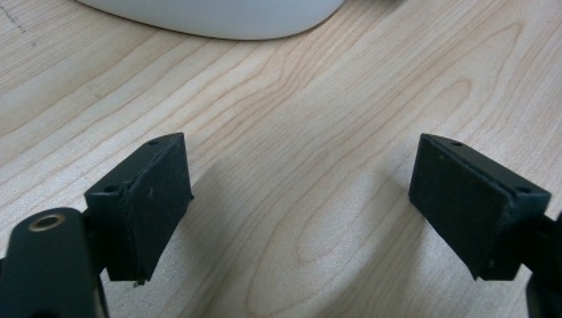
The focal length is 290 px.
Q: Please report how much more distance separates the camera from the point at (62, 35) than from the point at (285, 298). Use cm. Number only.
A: 4.4
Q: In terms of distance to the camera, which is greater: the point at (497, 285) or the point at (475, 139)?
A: point at (475, 139)
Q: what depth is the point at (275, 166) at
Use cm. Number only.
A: 10.6
